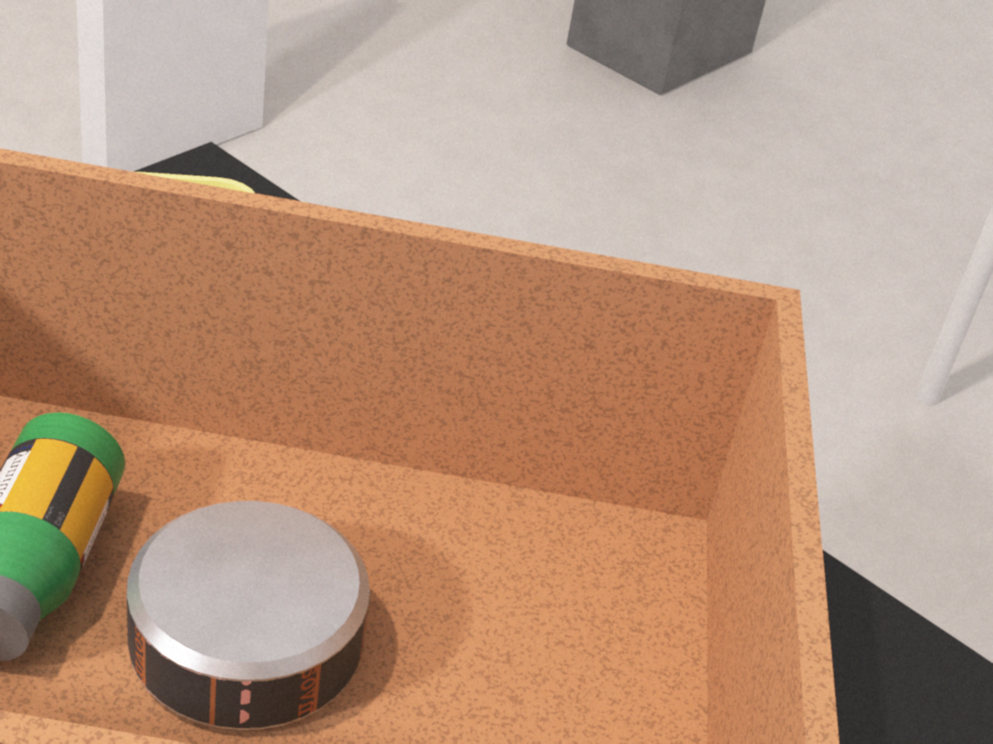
<question>Can you tell how far the can near (247, 614) is from the camera?</question>
<answer>0.526m.</answer>
<question>Distance of the surface at (771, 626) from the lens?</question>
<answer>0.481m.</answer>
<question>What's the camera's distance to the surface at (831, 636)?</question>
<answer>0.609m.</answer>
<question>How much distance lies between the surface at (771, 626) and the can near (247, 614), point to point?</question>
<answer>0.178m.</answer>
<question>camera to the surface at (233, 665) distance pls</question>
<answer>0.510m.</answer>
<question>How far is the surface at (853, 470) from where the picture was taken?</question>
<answer>1.732m.</answer>
<question>Is the surface at (391, 720) less than 0.2m out from the lens? (yes/no)</question>
<answer>No.</answer>
<question>distance camera the surface at (128, 664)</question>
<answer>0.547m.</answer>
